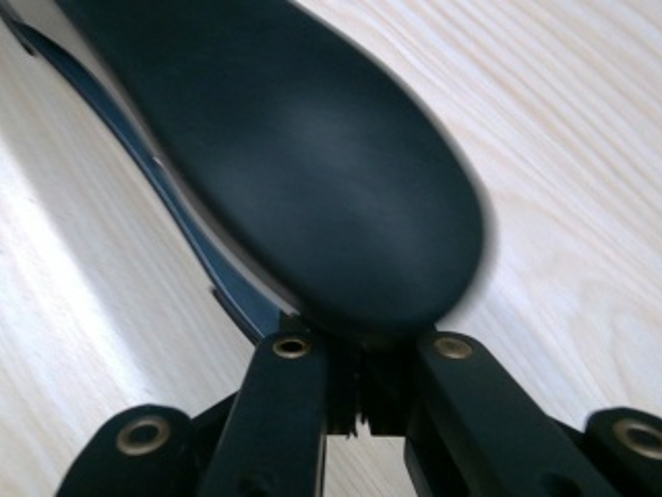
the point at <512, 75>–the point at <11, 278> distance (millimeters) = 209
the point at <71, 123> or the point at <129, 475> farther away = point at <71, 123>
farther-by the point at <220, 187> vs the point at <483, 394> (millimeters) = 29
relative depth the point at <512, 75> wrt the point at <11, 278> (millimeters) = 37
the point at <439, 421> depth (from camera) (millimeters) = 63
